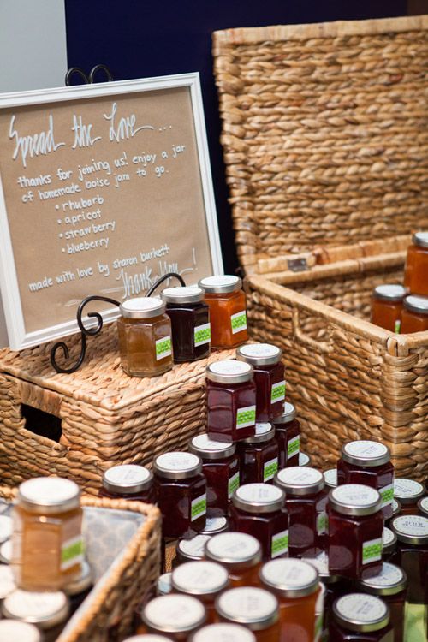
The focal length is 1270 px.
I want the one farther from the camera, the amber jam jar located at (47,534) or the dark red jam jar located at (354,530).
Of the amber jam jar located at (47,534) and the dark red jam jar located at (354,530), the more remote from the camera is the dark red jam jar.
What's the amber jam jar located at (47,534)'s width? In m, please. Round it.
The amber jam jar located at (47,534) measures 0.05 metres across.
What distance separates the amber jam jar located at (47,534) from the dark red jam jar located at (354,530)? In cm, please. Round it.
The distance separating the amber jam jar located at (47,534) and the dark red jam jar located at (354,530) is roughly 30 centimetres.
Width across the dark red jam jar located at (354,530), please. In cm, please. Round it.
The span of the dark red jam jar located at (354,530) from edge to edge is 5 centimetres.
